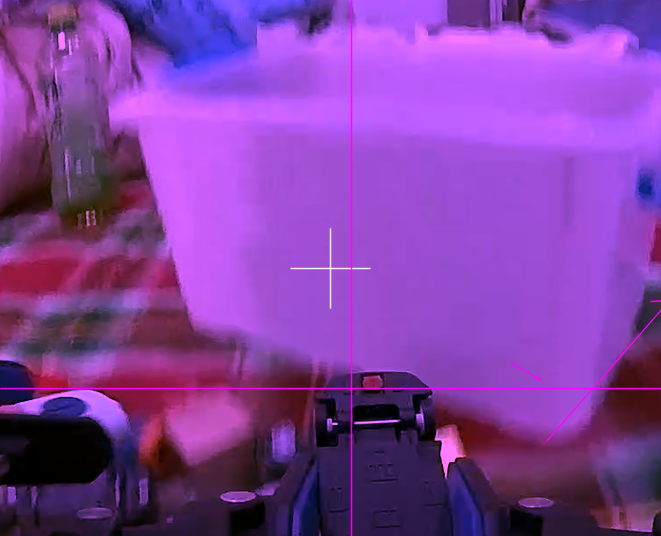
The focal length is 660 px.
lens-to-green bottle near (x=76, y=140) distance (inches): 22.0
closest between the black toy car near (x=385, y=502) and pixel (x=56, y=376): black toy car near (x=385, y=502)
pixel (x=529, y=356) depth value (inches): 10.0
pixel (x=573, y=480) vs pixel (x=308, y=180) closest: pixel (x=573, y=480)
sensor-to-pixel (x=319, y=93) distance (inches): 17.3
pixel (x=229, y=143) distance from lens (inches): 11.3
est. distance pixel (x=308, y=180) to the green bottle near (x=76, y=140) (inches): 14.6
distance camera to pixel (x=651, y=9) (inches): 41.5
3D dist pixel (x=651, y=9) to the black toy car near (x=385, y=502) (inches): 48.0
